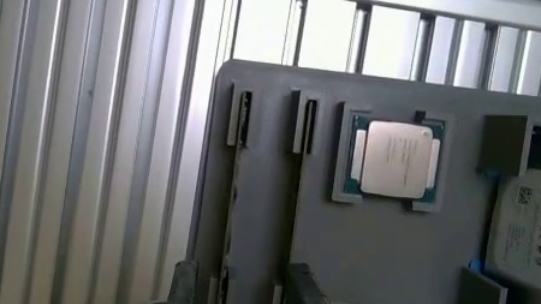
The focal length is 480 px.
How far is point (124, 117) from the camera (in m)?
0.287
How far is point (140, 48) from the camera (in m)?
0.286
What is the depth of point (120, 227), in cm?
28.9
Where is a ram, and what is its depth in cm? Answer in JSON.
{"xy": [292, 206], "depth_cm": 28.1}
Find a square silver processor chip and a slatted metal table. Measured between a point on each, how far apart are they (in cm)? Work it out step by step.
Square silver processor chip: at (399, 158), depth ≈ 26.8 cm
Slatted metal table: at (60, 206), depth ≈ 28.8 cm
Difference across the image ≈ 20.1 cm
Depth difference = 28.8 − 26.8 = 2.0 cm
Straight-line distance = √(difference across the image² + depth difference²) = √(20.1² + 2.0²) = 20.2 cm
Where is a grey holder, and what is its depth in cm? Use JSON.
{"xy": [386, 268], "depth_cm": 28.4}
